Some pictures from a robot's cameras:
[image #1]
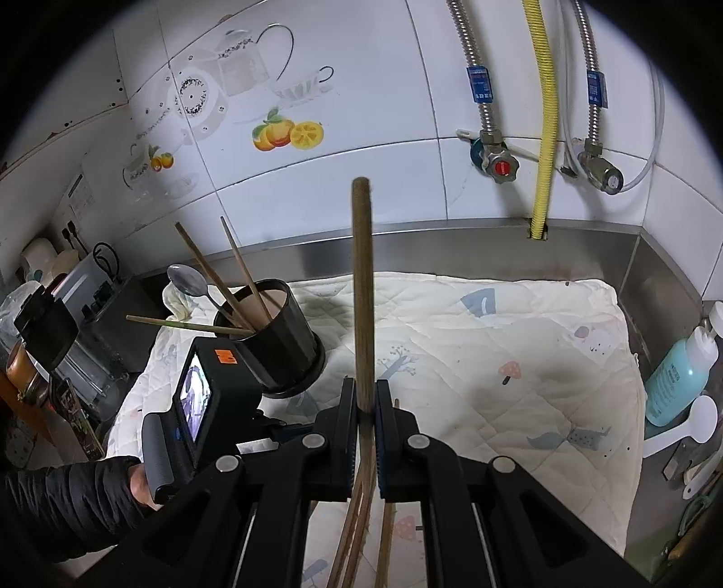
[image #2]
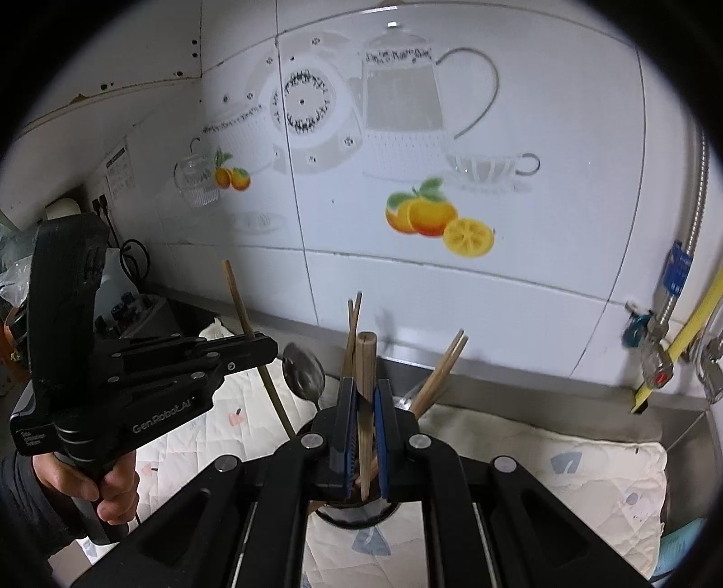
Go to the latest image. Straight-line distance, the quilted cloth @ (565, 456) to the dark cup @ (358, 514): 10.4 inches.
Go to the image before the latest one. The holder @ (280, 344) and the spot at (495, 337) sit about 9.9 inches from each other.
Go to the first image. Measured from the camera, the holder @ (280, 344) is 11.2 inches away.
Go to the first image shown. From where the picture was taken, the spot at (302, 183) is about 13.2 inches away.
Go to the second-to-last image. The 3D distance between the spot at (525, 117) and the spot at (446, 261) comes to 8.5 inches.
